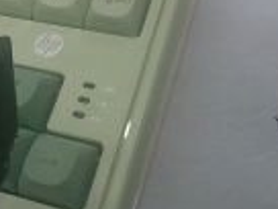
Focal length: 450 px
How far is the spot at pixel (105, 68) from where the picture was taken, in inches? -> about 5 inches
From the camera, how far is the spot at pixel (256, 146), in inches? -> about 6 inches
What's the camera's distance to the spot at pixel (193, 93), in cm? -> about 16 centimeters
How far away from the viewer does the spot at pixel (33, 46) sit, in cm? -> about 14 centimeters
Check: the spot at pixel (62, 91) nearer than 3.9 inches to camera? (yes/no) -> no
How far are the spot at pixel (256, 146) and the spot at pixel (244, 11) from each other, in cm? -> about 6 centimeters
